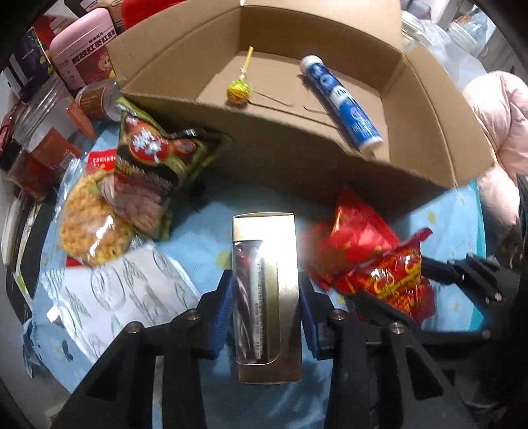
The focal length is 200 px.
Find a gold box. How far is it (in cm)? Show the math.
Position in the image: (266, 280)
Endpoints: (233, 299), (299, 297)
Size in the image = √((299 − 233)² + (299 − 297)²) = 66 px
True size ≈ 3.2 cm
Depth = focal length × true size ÷ size in the image = 200 × 3.2 ÷ 66 = 9.7 cm
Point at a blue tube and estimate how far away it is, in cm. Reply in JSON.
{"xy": [343, 106], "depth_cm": 17.3}
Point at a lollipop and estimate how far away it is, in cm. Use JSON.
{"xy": [238, 91], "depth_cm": 17.1}
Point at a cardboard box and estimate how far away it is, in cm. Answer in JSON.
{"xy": [290, 148], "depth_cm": 10.3}
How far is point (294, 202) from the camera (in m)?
0.167
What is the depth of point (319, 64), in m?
0.185
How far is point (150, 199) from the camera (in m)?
0.115
